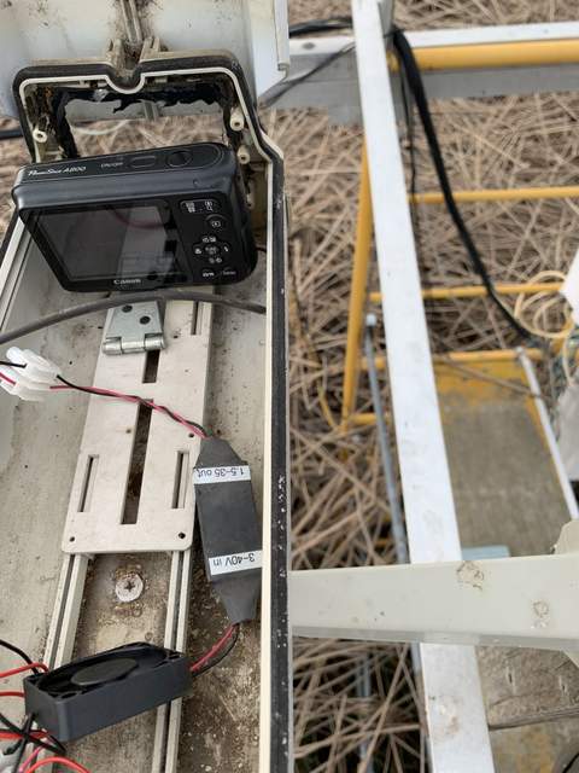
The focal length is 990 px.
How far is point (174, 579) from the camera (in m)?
0.381
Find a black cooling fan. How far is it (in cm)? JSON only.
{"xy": [105, 689], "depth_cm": 33.2}
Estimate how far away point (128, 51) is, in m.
0.413
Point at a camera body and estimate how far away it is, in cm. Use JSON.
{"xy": [140, 218], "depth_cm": 41.2}
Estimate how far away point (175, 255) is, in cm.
43.0
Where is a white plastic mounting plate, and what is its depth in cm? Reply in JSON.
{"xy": [126, 441], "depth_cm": 41.3}
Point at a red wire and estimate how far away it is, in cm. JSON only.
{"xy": [136, 400], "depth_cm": 42.0}
